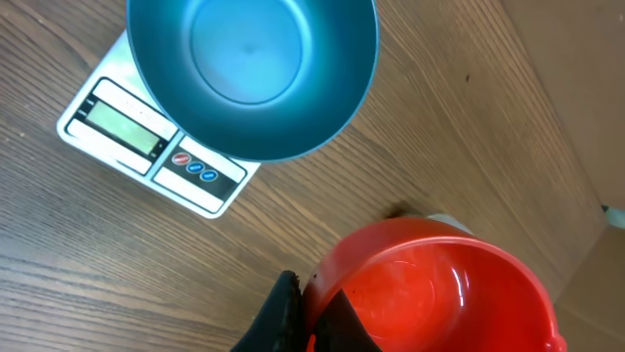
Prompt: what's the real distance the white scale at (107, 123) to the empty blue bowl at (254, 67)
(a) 12.6 centimetres (b) 7.8 centimetres
Response: a

Prompt: Please determine how far apart point (62, 63) and point (82, 115) are.
(a) 17.5 centimetres (b) 4.4 centimetres (c) 8.8 centimetres (d) 34.8 centimetres
Response: b

Prompt: how far away is point (62, 63) from the camera in this shot
(a) 135.6 centimetres (b) 24.6 centimetres (c) 43.4 centimetres (d) 76.7 centimetres
Response: b

Prompt: Out of point (381, 192) and point (162, 144), which is closer in?
(a) point (162, 144) (b) point (381, 192)
Response: a

